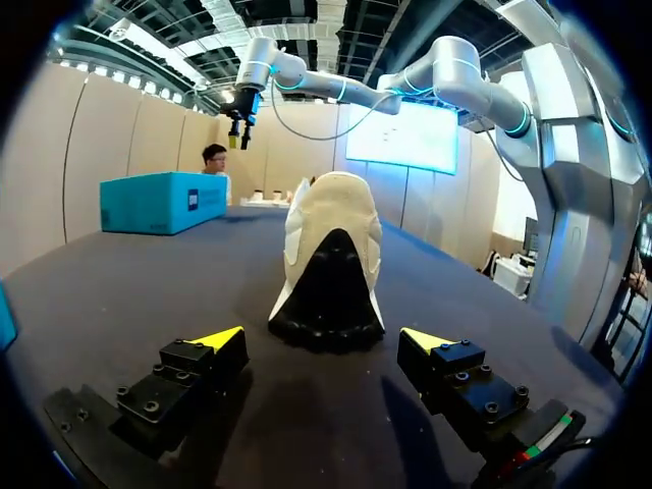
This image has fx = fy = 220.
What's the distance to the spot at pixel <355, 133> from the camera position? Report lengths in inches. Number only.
71.1
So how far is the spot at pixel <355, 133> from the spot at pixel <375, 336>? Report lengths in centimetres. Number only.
202.9
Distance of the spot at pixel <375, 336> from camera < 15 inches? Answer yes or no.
Yes
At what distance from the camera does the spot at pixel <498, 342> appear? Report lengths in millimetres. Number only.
144
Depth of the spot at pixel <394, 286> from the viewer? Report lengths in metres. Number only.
0.269
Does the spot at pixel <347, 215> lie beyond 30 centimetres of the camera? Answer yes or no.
No
